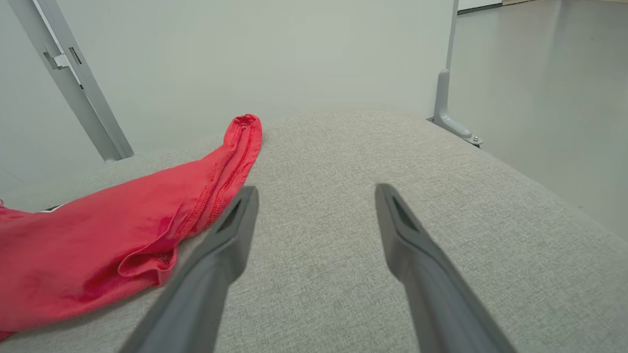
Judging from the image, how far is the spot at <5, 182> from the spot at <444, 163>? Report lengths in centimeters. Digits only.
94.3

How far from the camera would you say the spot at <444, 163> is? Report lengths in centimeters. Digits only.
32.7

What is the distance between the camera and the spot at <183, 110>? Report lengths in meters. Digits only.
0.709

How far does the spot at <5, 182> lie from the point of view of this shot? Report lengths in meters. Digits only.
0.648

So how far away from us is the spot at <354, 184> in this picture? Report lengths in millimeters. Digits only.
309

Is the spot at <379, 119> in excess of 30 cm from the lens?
Yes

